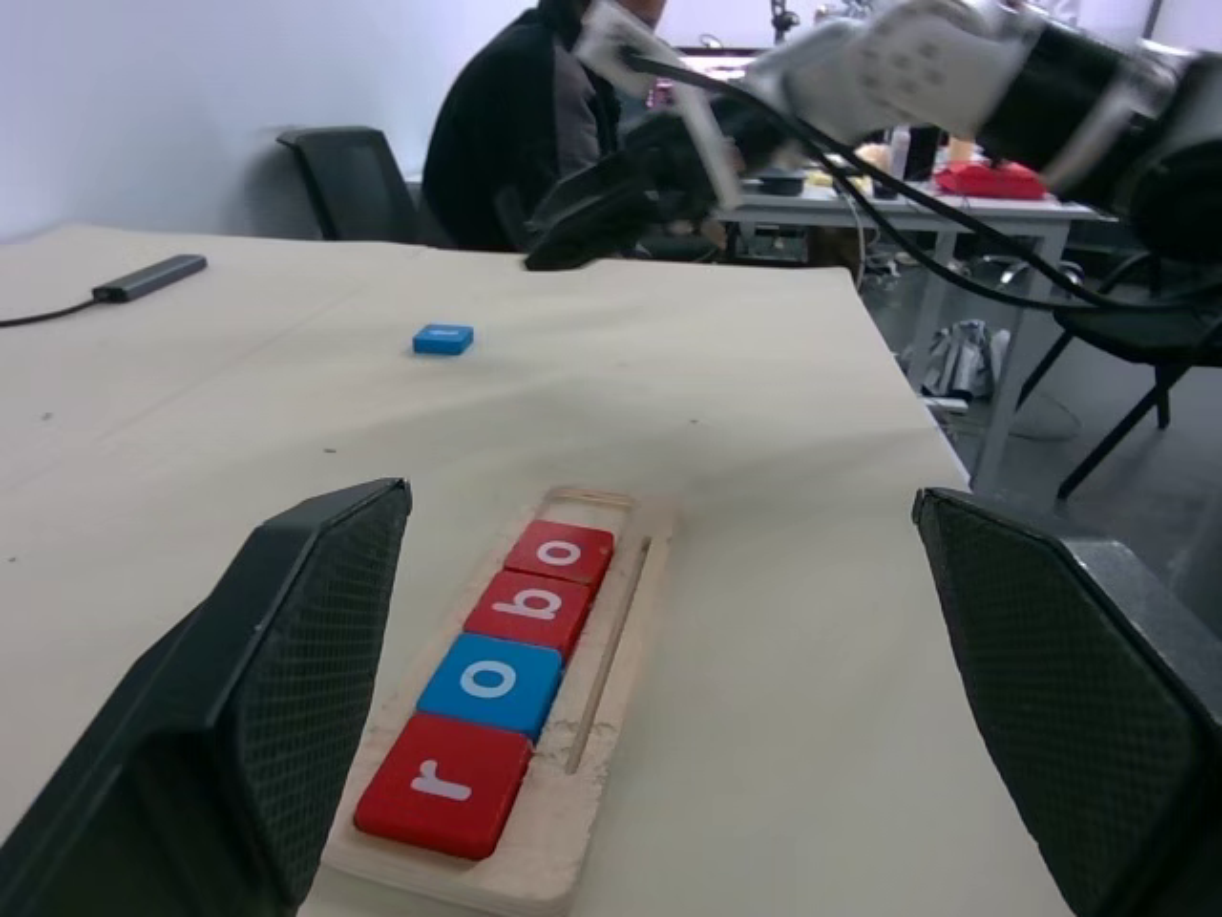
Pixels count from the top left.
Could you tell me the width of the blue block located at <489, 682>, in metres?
0.036 m.

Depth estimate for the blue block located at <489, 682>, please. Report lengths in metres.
0.220 m.

